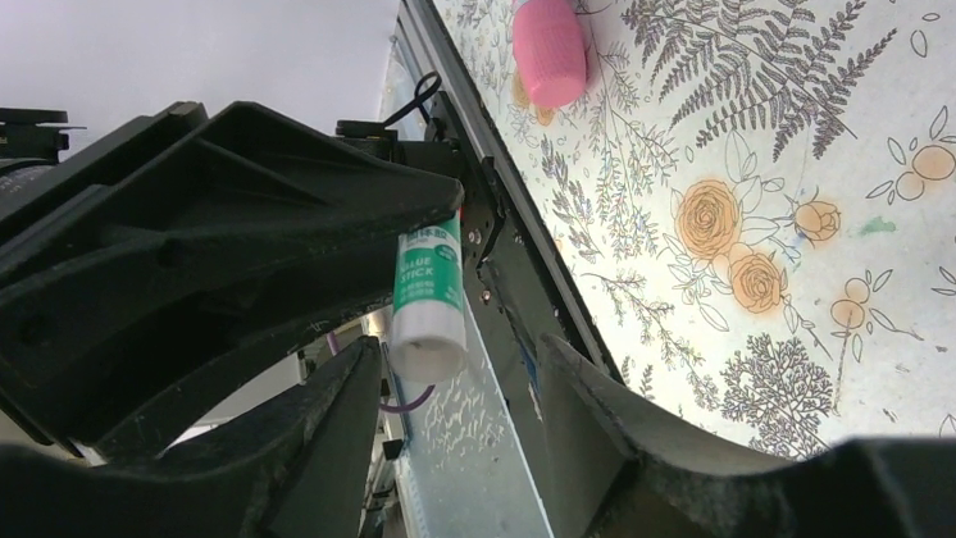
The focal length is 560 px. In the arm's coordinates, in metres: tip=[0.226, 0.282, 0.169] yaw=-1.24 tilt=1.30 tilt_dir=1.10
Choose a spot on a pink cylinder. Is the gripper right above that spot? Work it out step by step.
Pink cylinder: at (549, 41)
Going straight down, the gripper lands at: (858, 303)
Offset right in the image ≈ -0.169 m
Offset up in the image ≈ 0.139 m
Image right, in the arm's axes = (cos(yaw), sin(yaw)) = (cos(-1.24), sin(-1.24)) = (0.325, -0.946)
Image up, in the arm's axes = (-sin(yaw), cos(yaw)) = (0.946, 0.325)
Move = offset right × image right + offset up × image up = -0.169 × (0.325, -0.946) + 0.139 × (0.946, 0.325) = (0.077, 0.205) m
Target = tip + move = (0.226, 0.282) + (0.077, 0.205) = (0.303, 0.487) m
Length of the move = √(0.077² + 0.205²) = 0.219 m
Lined up (within 0.02 m)? 0.219 ≥ 0.02, so no
